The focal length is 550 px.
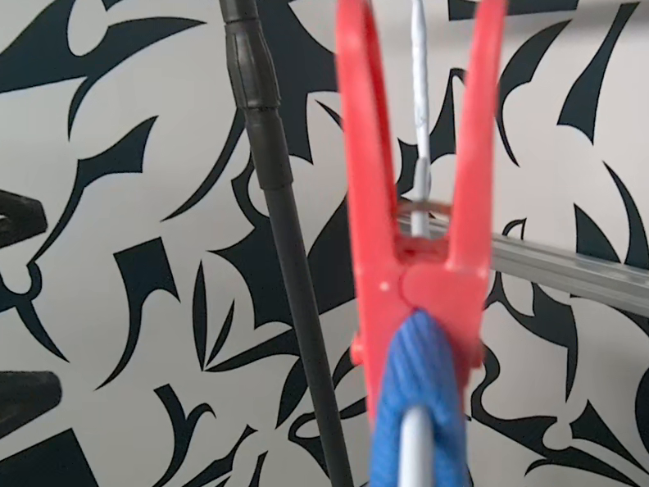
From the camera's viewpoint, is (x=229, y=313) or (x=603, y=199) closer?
(x=603, y=199)

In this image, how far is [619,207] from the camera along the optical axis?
0.502 meters

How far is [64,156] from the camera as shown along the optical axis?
2.051 ft

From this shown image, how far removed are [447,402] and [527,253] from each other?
543 mm

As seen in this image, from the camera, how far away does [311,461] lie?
0.858m

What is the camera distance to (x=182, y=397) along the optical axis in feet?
2.407

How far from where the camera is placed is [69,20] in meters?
0.610

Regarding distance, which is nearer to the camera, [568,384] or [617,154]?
[617,154]

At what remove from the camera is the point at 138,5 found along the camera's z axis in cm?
63.9

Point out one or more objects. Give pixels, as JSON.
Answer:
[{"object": "red clothespin", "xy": [437, 286]}]

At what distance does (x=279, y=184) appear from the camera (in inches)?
16.84

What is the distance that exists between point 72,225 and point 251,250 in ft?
0.670

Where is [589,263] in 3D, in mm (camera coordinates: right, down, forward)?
(270, 20, 534)

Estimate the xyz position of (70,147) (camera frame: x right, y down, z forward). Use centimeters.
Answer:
(-25.4, -8.3, 62.6)

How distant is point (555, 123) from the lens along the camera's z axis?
0.540 m

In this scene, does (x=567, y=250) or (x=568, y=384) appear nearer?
(x=567, y=250)

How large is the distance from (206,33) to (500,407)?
0.564 m

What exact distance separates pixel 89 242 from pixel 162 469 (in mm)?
297
